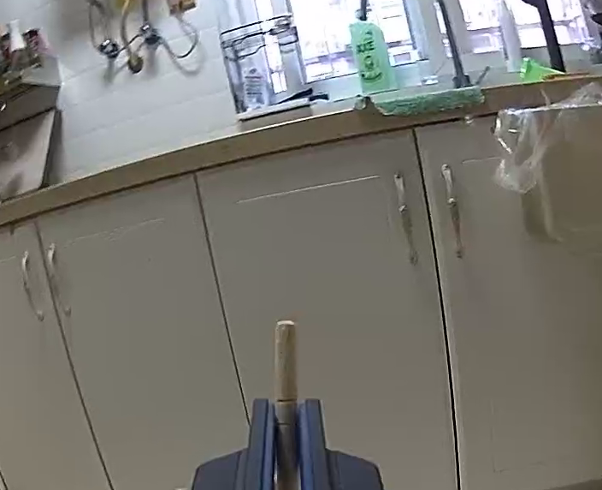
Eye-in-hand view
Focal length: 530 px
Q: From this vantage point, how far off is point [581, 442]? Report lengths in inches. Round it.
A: Looks like 31 inches.
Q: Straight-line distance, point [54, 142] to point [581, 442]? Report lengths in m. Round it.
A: My estimate is 1.61 meters.
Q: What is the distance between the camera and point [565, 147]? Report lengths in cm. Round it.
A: 63 centimeters or so.
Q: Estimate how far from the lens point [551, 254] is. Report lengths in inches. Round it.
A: Close to 30 inches.
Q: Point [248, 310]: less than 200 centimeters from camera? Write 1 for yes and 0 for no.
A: 1
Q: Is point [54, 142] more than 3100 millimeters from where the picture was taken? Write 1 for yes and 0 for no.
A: 0
